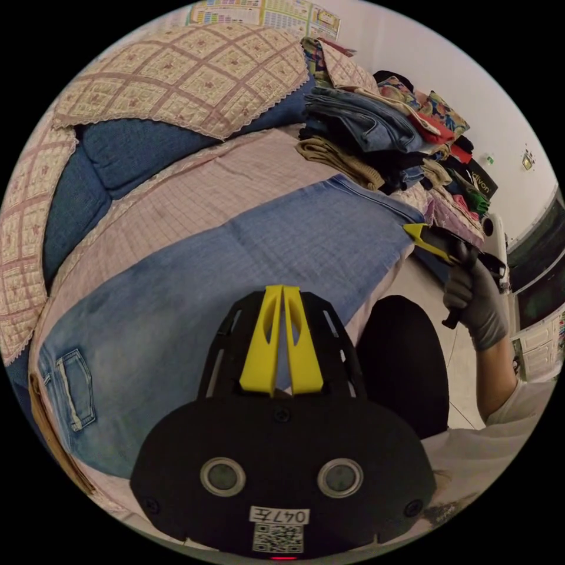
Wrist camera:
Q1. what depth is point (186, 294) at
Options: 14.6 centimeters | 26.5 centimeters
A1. 26.5 centimeters

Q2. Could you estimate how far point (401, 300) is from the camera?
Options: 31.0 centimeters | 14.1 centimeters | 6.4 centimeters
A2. 31.0 centimeters

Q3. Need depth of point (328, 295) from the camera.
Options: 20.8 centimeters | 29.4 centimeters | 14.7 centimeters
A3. 29.4 centimeters

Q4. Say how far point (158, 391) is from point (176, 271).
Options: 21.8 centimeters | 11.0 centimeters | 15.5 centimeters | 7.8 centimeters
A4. 21.8 centimeters

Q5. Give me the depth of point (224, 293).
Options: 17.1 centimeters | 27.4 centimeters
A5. 27.4 centimeters

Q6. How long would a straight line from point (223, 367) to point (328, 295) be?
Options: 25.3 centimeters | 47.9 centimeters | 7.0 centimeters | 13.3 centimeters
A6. 25.3 centimeters

